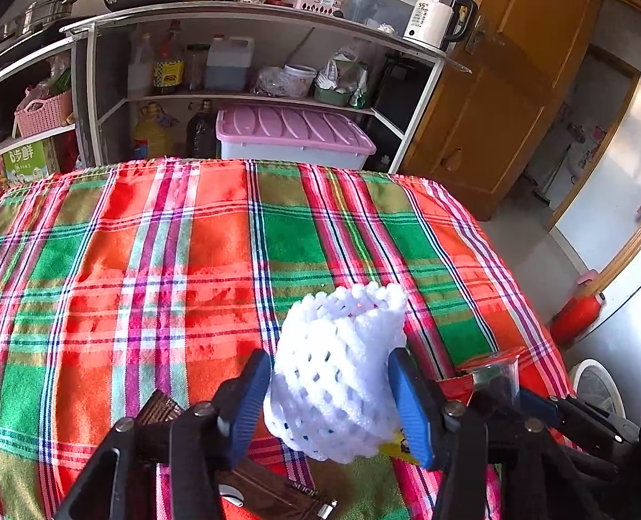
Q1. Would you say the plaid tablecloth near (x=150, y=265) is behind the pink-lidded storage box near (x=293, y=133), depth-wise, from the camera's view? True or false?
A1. False.

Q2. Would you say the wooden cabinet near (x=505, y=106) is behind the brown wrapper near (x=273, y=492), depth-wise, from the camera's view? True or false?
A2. True.

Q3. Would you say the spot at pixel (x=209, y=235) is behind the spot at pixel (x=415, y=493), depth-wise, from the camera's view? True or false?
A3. True.

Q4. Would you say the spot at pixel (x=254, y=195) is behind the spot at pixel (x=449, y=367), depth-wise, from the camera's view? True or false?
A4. True.

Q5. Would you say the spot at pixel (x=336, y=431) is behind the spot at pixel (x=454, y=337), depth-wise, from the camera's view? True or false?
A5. False.

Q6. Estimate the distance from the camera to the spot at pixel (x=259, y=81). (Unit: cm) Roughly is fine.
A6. I'd estimate 85 cm.

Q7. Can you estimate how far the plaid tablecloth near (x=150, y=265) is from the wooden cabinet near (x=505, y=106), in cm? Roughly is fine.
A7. Somewhere around 138 cm.

